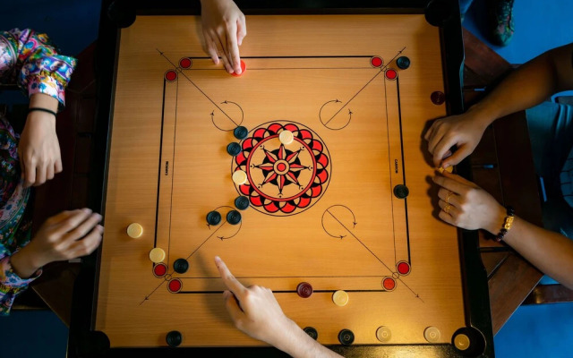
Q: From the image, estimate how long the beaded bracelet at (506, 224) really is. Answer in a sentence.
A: I'd put the beaded bracelet at (506, 224) at 7.3 centimeters.
